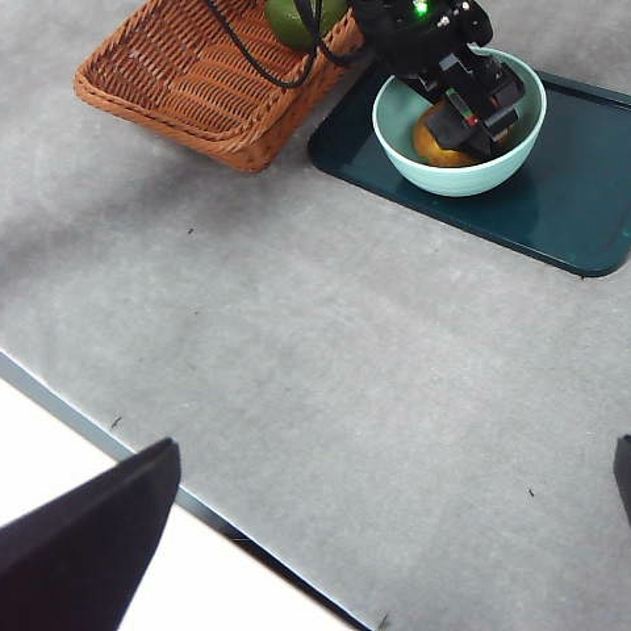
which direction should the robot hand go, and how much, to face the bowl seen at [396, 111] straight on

0.001 metres left, then 0.053 metres up.

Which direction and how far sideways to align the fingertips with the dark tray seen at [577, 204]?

0.130 metres right.

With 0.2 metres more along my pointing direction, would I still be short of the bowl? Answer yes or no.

Yes.

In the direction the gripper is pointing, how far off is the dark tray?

0.322 metres.

